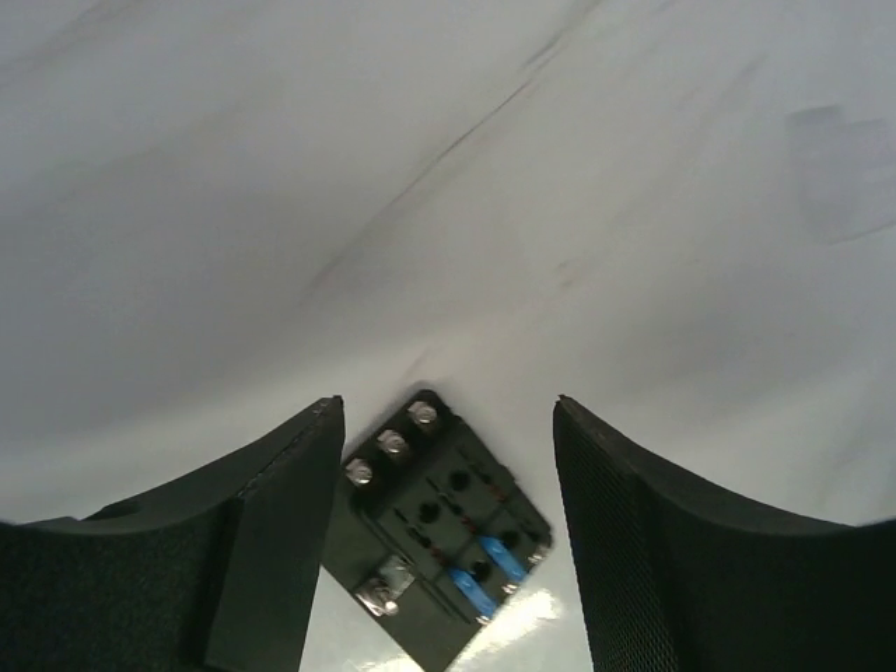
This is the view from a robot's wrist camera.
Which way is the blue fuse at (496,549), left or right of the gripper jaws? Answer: right
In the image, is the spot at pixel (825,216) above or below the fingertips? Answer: above
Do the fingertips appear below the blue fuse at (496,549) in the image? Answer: no
